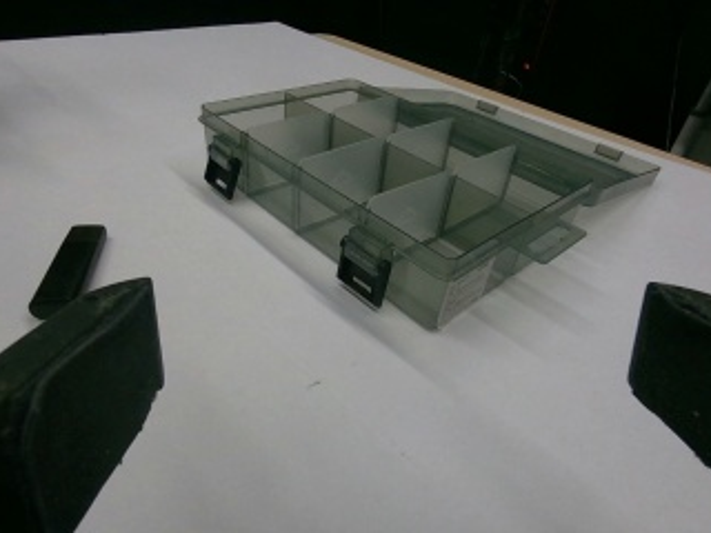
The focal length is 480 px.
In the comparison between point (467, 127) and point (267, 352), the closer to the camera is point (267, 352).
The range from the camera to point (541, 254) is 20.9 cm.
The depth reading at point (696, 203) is 34.7 cm.
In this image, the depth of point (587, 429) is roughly 18.2 cm.
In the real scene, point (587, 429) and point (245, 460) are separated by 12.6 cm, point to point.
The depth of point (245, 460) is 15.7 cm.
